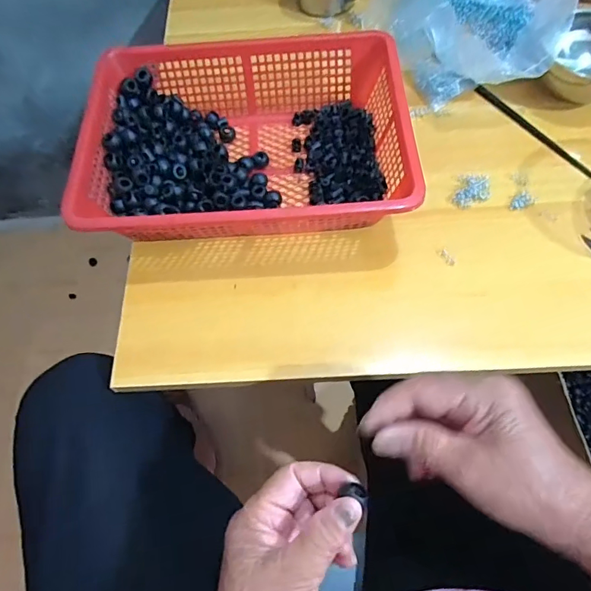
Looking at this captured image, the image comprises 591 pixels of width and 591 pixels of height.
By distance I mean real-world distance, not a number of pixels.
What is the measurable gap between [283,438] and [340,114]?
0.582m

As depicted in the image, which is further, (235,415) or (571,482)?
(235,415)

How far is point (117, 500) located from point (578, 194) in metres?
0.497

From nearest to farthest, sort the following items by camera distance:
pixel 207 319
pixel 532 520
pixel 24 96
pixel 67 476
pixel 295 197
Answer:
pixel 532 520 < pixel 67 476 < pixel 207 319 < pixel 295 197 < pixel 24 96

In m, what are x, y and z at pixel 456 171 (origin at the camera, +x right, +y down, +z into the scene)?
(0.165, -0.127, 0.471)

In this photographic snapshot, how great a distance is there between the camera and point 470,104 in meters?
0.511

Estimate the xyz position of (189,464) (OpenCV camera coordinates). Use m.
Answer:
(-0.094, 0.150, 0.407)

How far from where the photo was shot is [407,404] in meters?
0.284

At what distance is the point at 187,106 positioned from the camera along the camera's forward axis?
1.658 ft

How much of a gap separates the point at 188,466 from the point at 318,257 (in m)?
0.221

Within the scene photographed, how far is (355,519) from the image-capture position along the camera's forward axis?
26.0cm

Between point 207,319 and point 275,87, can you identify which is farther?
point 275,87

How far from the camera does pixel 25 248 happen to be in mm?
1100

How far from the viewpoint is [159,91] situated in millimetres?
490

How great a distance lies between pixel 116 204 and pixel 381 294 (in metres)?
0.256

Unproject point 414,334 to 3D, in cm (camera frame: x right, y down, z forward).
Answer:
(10.6, 3.5, 41.1)

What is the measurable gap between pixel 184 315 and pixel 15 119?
2.364 ft

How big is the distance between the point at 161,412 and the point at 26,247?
0.897 m

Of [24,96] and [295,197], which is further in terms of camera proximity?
[24,96]

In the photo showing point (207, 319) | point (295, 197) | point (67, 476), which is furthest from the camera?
point (295, 197)

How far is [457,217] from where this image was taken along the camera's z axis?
44.4 centimetres

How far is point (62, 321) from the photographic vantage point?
97.1 cm

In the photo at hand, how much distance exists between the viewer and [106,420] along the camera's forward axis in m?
0.374
